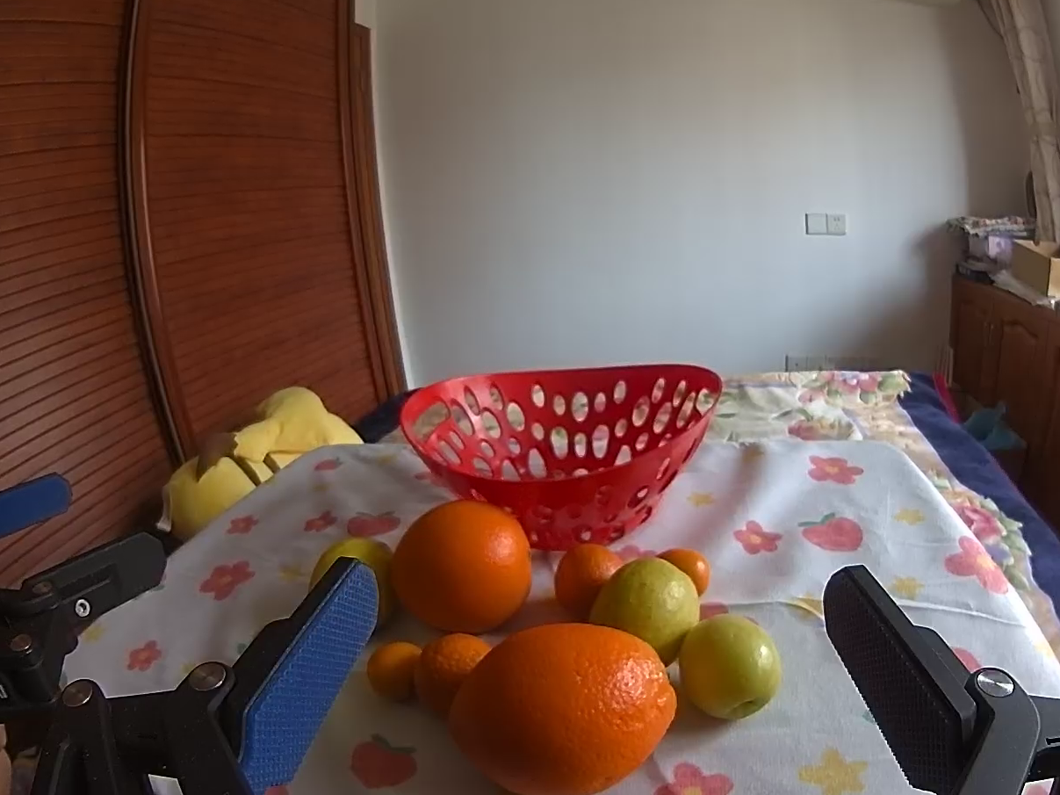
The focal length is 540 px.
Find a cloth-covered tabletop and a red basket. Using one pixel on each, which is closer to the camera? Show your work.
Cloth-covered tabletop: at (861, 529), depth ≈ 37.0 cm
Red basket: at (563, 441), depth ≈ 51.2 cm
Comparison: 37.0 < 51.2
Closer: cloth-covered tabletop
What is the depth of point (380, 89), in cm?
205.5
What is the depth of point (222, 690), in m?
0.059
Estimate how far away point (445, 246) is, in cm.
227.5
